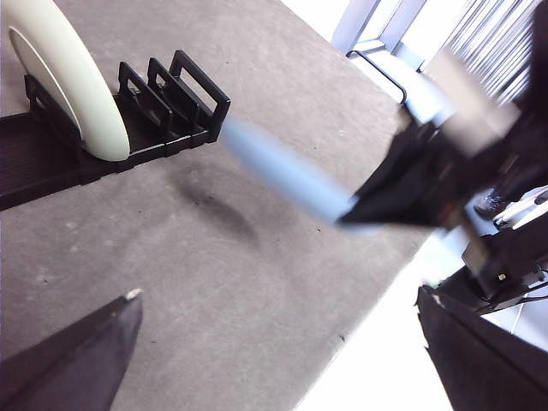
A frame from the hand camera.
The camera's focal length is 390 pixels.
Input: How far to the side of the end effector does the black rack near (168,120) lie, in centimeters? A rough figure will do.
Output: 15 left
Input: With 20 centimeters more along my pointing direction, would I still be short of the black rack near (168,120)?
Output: yes
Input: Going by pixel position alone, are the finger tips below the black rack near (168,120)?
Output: yes
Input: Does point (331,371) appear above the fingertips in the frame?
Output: no
